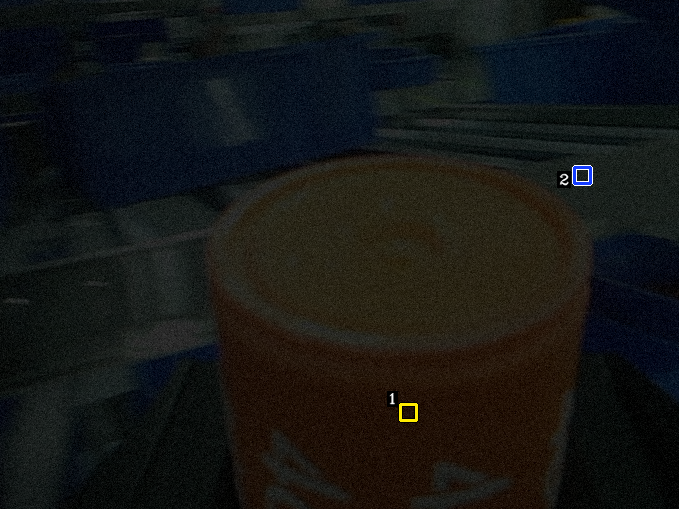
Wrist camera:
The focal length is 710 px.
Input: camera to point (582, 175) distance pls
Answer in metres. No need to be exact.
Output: 0.79
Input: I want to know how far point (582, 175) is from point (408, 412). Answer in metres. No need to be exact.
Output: 0.77
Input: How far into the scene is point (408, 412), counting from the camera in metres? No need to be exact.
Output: 0.07
